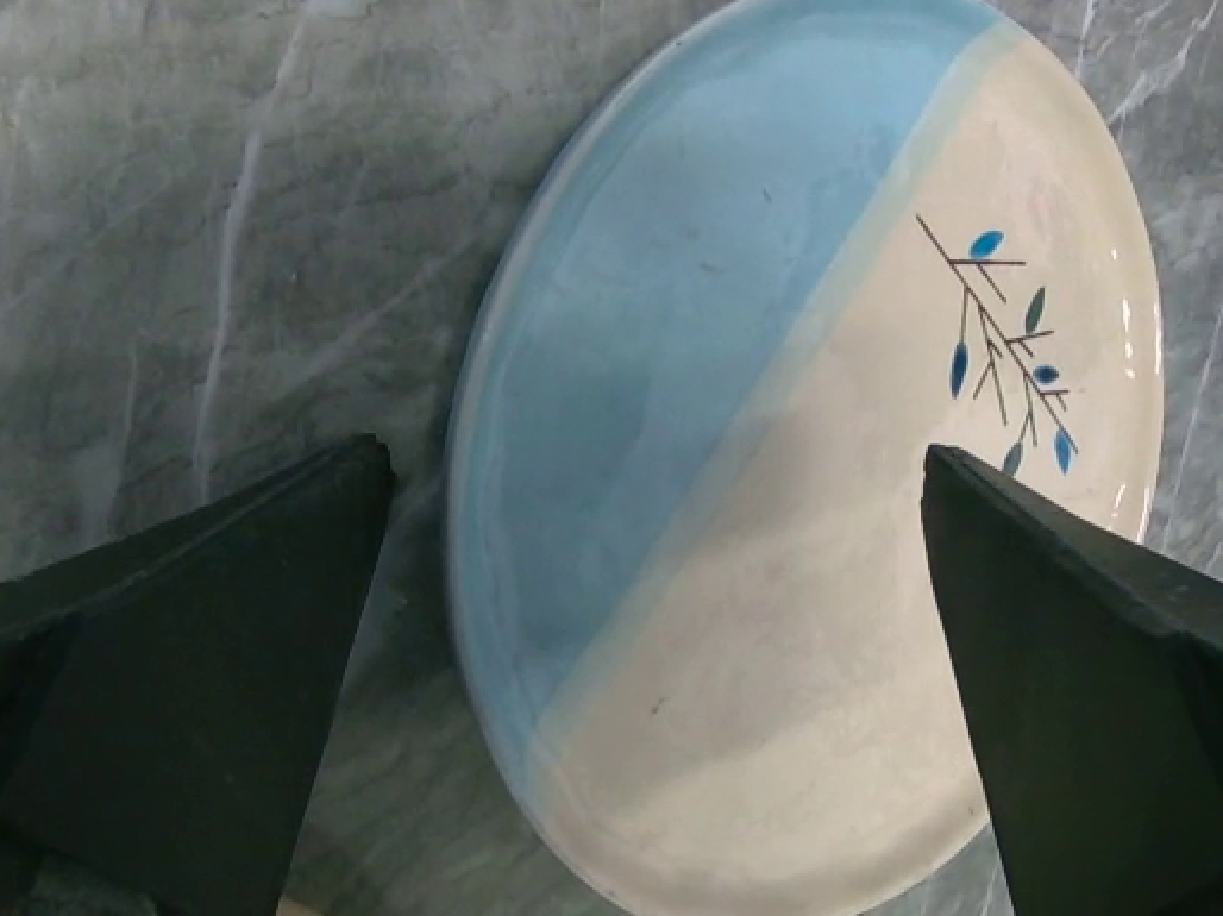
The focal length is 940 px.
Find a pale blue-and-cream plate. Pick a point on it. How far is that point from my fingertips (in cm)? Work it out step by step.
Where the fingertips would meet: pixel (651, 462), depth ≈ 14.9 cm
Pale blue-and-cream plate: pixel (810, 417), depth ≈ 19.6 cm
Ahead = object depth − fingertip depth = 19.6 − 14.9 = 4.7 cm
Right of the fingertips ≈ 3.1 cm
Down from the fingertips ≈ -0.4 cm
Distance = √(ahead² + right² + down²) = √(4.7² + 3.1² + (-0.4)²) = 5.6 cm
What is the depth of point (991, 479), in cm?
12.4
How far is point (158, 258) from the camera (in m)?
0.133
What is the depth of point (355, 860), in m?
0.159
